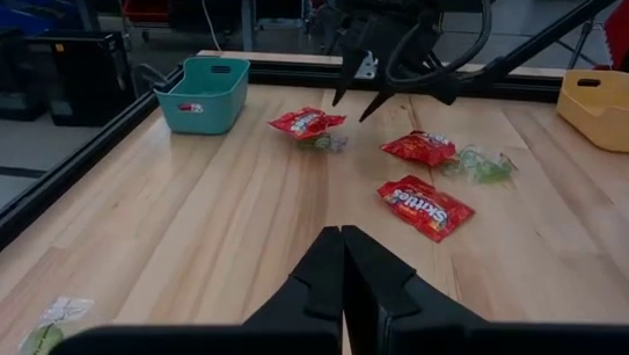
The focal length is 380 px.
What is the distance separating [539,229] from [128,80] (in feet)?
7.749

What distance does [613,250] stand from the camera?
34.2 centimetres

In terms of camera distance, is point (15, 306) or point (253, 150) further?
point (253, 150)

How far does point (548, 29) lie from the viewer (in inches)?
22.87

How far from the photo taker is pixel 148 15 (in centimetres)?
305.0

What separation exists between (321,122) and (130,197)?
0.787 feet

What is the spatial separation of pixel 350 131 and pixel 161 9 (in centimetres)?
309.1

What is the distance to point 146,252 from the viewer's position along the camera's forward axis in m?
0.317

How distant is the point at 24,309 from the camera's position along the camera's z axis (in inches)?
10.47

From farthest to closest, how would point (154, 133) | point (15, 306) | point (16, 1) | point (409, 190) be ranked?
point (16, 1), point (154, 133), point (409, 190), point (15, 306)

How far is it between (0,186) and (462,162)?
212.0 cm

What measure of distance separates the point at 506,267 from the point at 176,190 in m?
0.321

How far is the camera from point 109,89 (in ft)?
7.030

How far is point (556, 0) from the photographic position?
5.277 m

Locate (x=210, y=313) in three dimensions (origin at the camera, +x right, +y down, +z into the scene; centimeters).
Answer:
(-7.6, 9.9, 27.0)

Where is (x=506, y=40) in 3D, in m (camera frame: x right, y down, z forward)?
(1.874, -1.341, 3.713)

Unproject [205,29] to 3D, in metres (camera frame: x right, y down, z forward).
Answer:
(-0.811, -1.098, 2.751)

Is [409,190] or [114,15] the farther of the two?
[114,15]

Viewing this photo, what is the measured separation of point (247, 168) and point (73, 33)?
2251 mm

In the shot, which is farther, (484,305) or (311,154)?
(311,154)

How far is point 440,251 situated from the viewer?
332 mm

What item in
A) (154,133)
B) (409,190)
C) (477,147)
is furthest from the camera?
(154,133)

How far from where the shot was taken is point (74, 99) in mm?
2173
